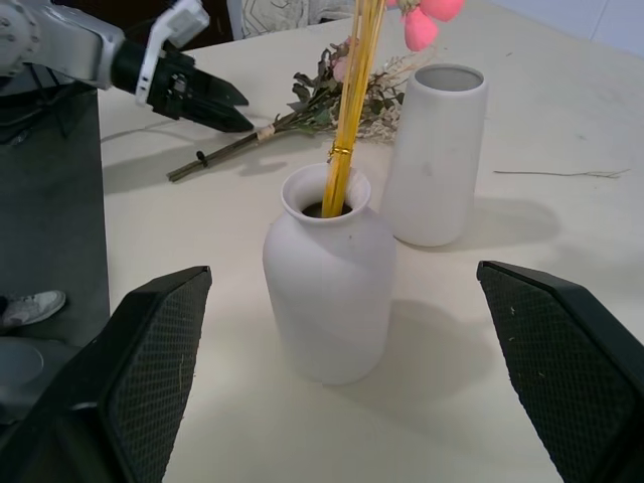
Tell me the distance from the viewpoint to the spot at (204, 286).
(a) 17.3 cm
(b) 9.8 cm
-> b
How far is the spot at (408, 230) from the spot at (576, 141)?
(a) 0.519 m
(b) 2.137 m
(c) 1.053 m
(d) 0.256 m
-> d
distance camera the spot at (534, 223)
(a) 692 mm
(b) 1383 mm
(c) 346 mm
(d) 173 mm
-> c
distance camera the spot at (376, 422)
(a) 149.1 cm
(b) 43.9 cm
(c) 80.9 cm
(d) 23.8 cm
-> d
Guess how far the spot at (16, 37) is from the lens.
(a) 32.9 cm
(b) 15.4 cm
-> a
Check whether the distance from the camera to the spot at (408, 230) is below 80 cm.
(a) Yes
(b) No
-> a
